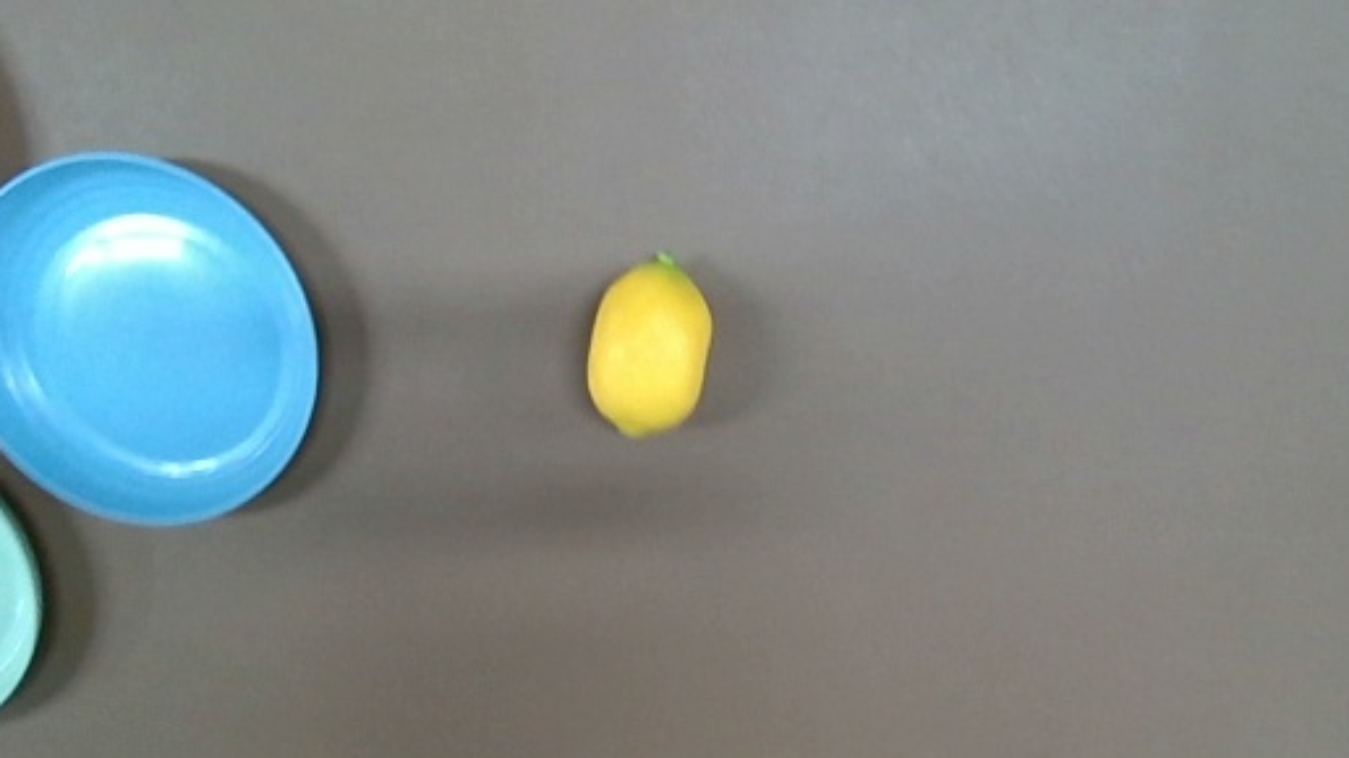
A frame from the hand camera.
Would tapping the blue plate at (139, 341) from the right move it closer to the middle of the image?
no
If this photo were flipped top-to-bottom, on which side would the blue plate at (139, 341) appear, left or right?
left
